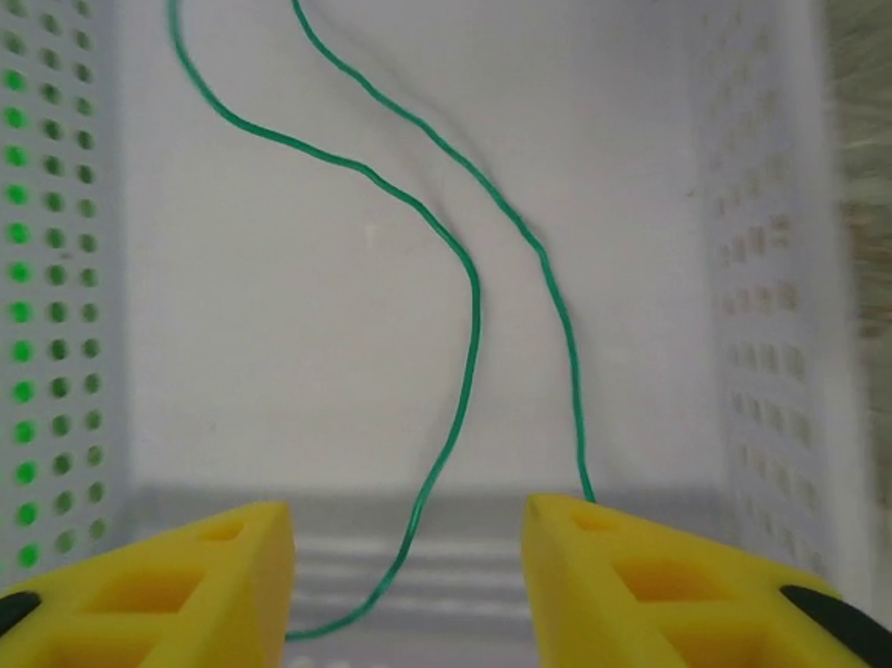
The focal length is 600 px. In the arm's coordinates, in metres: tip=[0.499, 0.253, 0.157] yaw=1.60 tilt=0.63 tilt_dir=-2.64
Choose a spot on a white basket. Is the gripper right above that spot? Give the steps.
White basket: pixel (630, 74)
Spot straight below the gripper: (520, 434)
Error right in the picture ≈ 0.044 m
Error up in the picture ≈ 0.124 m
Picture right, in the arm's axes = (cos(yaw), sin(yaw)) = (cos(1.60), sin(1.60)) = (-0.029, 1.000)
Picture up, in the arm's axes = (-sin(yaw), cos(yaw)) = (-1.000, -0.029)
Move = error right × picture right + error up × picture up = 0.044 × (-0.029, 1.000) + 0.124 × (-1.000, -0.029) = (-0.125, 0.040) m
Target = tip + move = (0.499, 0.253) + (-0.125, 0.040) = (0.374, 0.293) m
Length of the move = √((-0.125)² + 0.040²) = 0.131 m
Lined up (within 0.02 m)? 0.131 ≥ 0.02, so no
